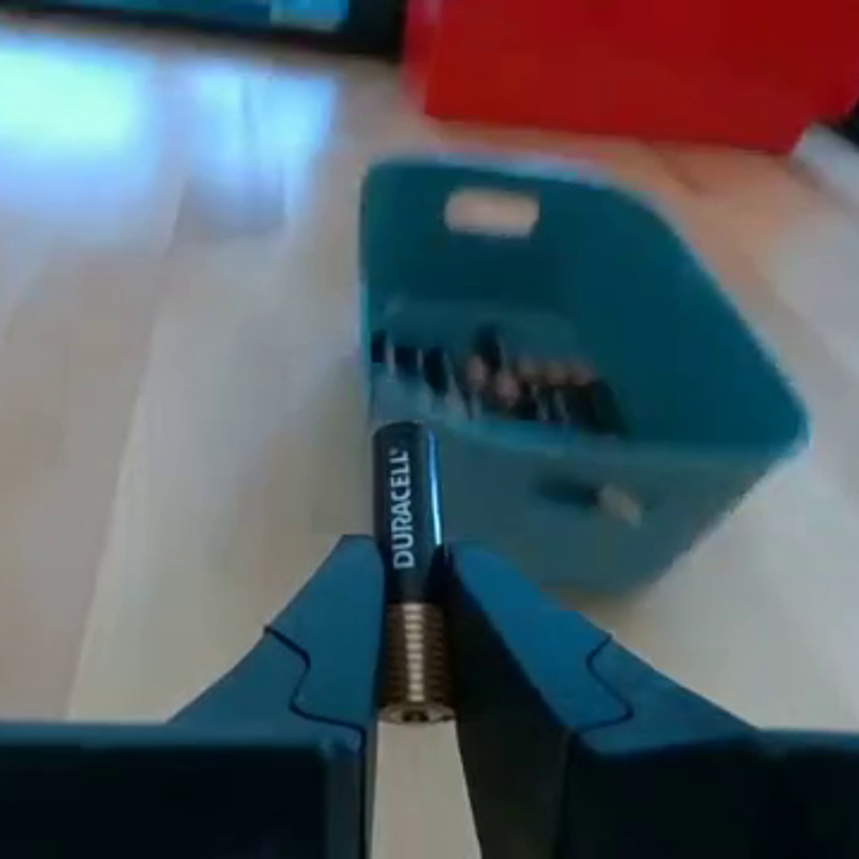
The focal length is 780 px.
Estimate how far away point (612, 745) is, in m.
0.053
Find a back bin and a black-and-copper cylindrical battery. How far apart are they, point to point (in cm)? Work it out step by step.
Back bin: pixel (514, 249), depth ≈ 28.9 cm
Black-and-copper cylindrical battery: pixel (409, 502), depth ≈ 9.9 cm
Gap across the image ≈ 10.0 cm
Depth gap = 28.9 − 9.9 = 19.0 cm
Total distance = √(gap across the image² + depth gap²) = √(10.0² + 19.0²) = 21.5 cm
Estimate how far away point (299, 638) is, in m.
0.074
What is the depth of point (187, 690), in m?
0.171
